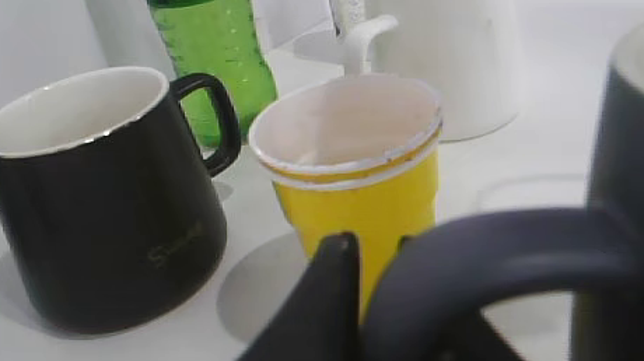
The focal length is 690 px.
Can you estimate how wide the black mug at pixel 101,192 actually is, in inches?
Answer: 4.5
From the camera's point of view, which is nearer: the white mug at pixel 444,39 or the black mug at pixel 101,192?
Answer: black mug
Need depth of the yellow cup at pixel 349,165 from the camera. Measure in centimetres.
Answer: 23.0
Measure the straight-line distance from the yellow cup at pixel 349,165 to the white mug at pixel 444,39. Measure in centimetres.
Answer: 16.2
